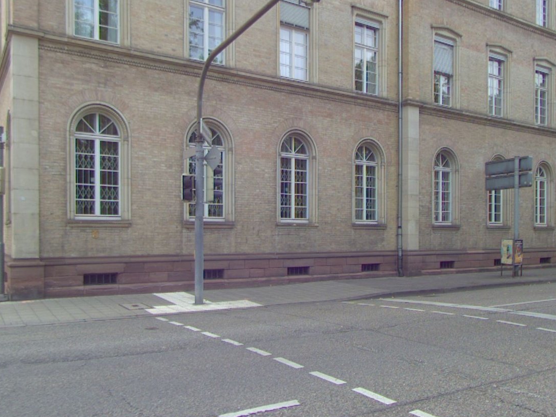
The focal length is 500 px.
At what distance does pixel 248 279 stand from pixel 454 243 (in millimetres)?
9083

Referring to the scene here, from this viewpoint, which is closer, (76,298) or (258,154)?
(76,298)

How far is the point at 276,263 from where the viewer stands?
1511 centimetres

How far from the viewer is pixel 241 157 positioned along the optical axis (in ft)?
47.9

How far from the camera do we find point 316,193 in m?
16.1

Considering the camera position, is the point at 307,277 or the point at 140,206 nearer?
the point at 140,206

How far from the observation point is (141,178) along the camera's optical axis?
12936mm

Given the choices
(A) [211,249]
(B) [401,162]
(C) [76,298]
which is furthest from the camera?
(B) [401,162]

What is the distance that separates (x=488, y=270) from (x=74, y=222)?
14.7 metres

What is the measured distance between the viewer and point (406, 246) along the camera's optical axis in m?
17.8

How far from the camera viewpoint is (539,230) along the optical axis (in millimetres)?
22573

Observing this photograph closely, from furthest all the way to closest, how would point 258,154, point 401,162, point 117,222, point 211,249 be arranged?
1. point 401,162
2. point 258,154
3. point 211,249
4. point 117,222

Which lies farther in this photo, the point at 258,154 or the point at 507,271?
the point at 507,271

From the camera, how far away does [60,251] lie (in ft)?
38.6

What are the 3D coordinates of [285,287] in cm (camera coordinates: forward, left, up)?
(1395, -20, -212)

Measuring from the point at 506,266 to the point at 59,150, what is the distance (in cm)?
1740

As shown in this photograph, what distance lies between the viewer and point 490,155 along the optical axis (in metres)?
21.0

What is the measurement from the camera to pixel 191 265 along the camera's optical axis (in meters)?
13.5

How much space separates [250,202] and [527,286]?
334 inches

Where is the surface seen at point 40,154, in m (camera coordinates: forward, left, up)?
(11.60, 5.59, 1.23)

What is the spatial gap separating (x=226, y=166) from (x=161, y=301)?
4525mm

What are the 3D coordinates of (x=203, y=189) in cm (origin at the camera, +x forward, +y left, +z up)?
(1421, 214, 51)

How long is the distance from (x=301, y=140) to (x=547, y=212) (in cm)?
1349
